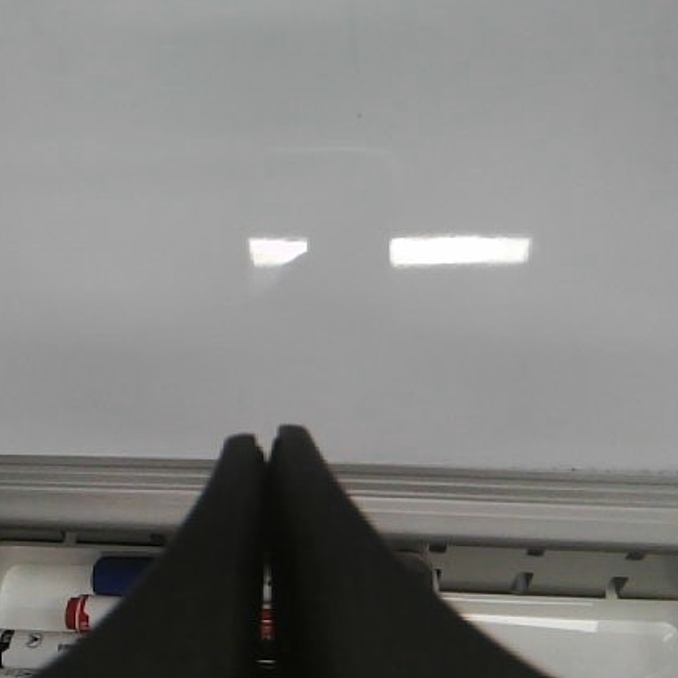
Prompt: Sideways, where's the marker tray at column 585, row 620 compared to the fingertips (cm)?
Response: Right by 14.0 centimetres.

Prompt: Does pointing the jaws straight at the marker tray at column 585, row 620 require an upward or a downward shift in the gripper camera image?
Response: Down.

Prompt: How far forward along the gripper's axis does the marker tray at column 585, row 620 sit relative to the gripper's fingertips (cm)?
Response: Approximately 17.1 centimetres.

